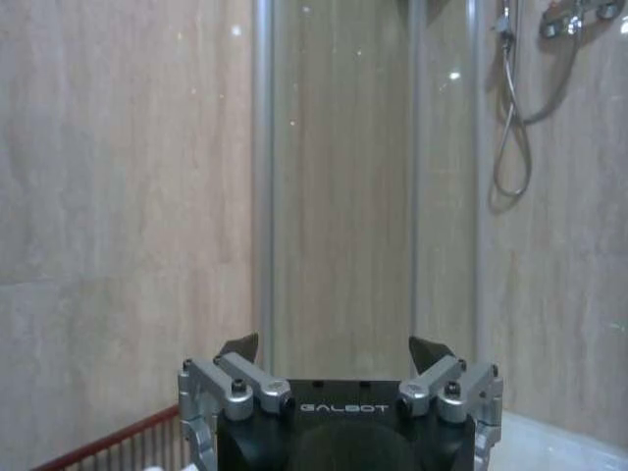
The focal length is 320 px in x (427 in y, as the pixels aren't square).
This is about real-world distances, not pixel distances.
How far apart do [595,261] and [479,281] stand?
34.0 cm

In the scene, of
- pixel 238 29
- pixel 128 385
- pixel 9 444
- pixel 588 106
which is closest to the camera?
pixel 9 444

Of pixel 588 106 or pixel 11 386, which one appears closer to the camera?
pixel 11 386

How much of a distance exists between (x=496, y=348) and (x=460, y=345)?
0.122 meters

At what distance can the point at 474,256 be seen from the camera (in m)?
1.220

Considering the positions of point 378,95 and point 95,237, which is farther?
point 378,95

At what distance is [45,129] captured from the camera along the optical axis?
47.3 cm

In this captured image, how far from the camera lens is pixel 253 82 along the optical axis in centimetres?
74.5

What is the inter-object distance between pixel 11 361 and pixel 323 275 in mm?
580

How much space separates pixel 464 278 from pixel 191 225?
1.022m

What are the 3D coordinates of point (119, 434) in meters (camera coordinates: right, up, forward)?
(-0.338, -0.250, 0.531)

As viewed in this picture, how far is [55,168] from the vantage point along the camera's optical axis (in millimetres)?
481

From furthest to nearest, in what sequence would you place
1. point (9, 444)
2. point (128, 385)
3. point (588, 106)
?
point (588, 106) > point (128, 385) > point (9, 444)

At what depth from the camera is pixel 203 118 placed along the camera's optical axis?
0.662 metres

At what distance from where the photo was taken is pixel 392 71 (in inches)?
50.14

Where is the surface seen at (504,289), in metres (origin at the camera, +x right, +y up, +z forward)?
(0.670, -0.147, 1.159)

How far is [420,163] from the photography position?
4.435 ft

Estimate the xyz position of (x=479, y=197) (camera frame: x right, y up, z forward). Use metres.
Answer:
(0.604, 0.109, 1.216)

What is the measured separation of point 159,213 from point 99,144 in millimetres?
125

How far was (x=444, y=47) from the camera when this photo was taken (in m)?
1.307

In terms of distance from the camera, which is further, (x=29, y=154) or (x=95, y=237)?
(x=95, y=237)

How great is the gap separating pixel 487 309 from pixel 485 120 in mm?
535

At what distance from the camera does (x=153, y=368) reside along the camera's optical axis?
0.587m
